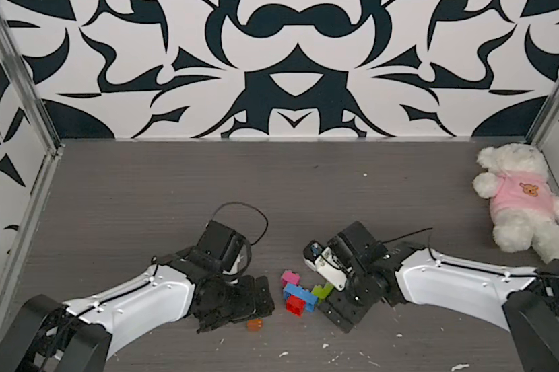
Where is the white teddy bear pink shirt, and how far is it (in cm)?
(528, 211), 100.2 cm
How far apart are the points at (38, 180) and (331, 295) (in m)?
0.777
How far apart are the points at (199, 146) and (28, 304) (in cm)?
79.3
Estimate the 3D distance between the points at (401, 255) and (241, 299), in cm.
27.2
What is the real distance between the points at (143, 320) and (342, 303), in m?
0.391
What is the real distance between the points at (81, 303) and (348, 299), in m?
0.468
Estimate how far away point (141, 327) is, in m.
0.558
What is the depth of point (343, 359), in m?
0.892
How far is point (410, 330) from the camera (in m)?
0.930
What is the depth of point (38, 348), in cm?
50.7
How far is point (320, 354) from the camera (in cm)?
90.2
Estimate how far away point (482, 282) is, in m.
0.563
